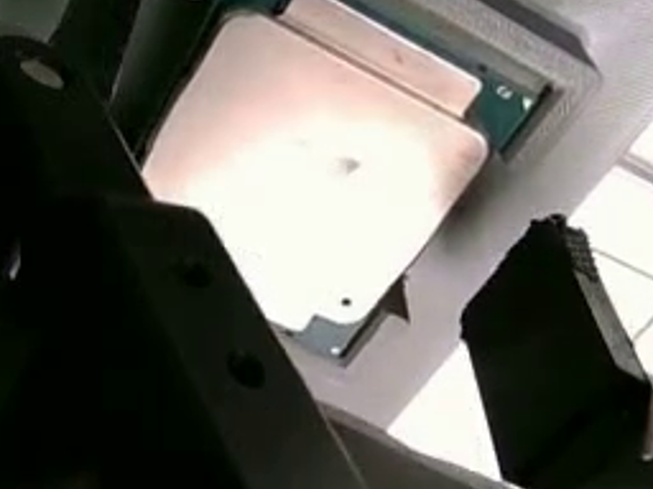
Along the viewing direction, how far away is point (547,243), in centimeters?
15.5 cm
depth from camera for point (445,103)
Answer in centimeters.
14.1 cm
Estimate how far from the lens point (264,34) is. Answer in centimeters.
13.3 cm
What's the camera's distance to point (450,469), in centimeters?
9.9 cm
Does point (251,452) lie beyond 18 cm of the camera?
no
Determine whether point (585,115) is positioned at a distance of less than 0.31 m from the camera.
yes
